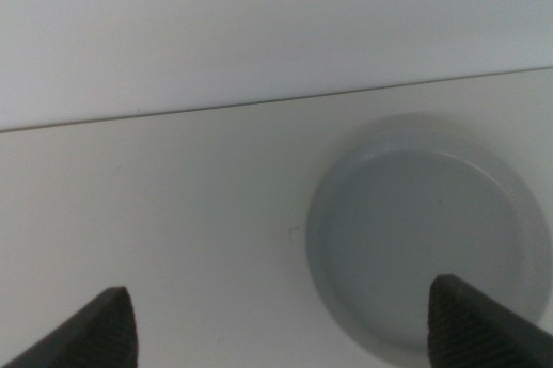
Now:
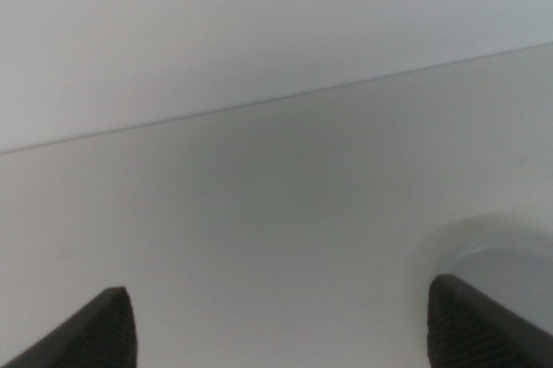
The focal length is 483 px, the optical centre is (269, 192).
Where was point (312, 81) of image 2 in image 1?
[470, 58]
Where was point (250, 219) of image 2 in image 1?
[364, 274]
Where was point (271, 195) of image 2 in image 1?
[395, 239]
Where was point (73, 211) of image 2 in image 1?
[128, 228]
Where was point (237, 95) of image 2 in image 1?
[360, 70]
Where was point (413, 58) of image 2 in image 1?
out of view
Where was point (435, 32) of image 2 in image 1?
out of view
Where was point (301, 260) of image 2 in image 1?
hidden
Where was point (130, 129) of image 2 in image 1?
[206, 105]
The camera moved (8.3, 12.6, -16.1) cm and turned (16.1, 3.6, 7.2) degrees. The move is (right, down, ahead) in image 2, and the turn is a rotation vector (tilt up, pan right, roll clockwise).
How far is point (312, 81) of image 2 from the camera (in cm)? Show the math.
In image 1: (470, 58)
Lens distortion: small
With the camera's turn undone = (470, 58) rotated by (-16.1, -3.6, -7.2) degrees = (419, 178)
Parallax in x = 419 - 312 = 107 px
Pixels from centre = 419 - 269 = 150 px
Depth = (focal length · move right - pixels from centre · move ahead) / parallax = (483 · 8.3 - 150 · (-16.1)) / 107 = (4008.9 - (-2415)) / 107 = 6423.9 / 107 = 60.0 cm
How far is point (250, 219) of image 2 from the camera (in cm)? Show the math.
In image 1: (364, 274)
Lens distortion: small
With the camera's turn undone = (364, 274) rotated by (-16.1, -3.6, -7.2) degrees = (359, 410)
Parallax in y = 410 - 219 = 191 px
Pixels from centre = 410 - 192 = 218 px
Depth = (focal length · move down - pixels from centre · move ahead) / parallax = (483 · 12.6 - 218 · (-16.1)) / 191 = (6085.8 - (-3509.8)) / 191 = 9595.6 / 191 = 50.2 cm
